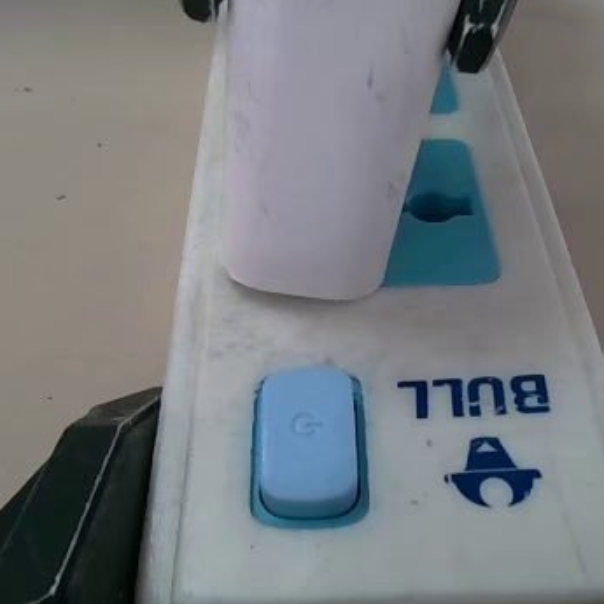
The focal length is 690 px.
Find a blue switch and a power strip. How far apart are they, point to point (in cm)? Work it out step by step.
Blue switch: pixel (305, 442), depth ≈ 7.7 cm
Power strip: pixel (394, 438), depth ≈ 8.1 cm
Gap across the image ≈ 1.0 cm
Depth gap = 8.1 − 7.7 = 0.4 cm
Total distance = √(gap across the image² + depth gap²) = √(1.0² + 0.4²) = 1.1 cm
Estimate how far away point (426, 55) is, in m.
0.074
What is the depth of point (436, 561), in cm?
7.2
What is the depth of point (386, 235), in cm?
8.9
